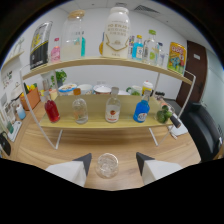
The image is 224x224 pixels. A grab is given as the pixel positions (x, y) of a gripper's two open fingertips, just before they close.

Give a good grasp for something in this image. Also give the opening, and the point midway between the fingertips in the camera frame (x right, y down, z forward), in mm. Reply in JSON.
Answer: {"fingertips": [[94, 165], [121, 168]], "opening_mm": 88, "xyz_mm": [-14, 178, 240]}

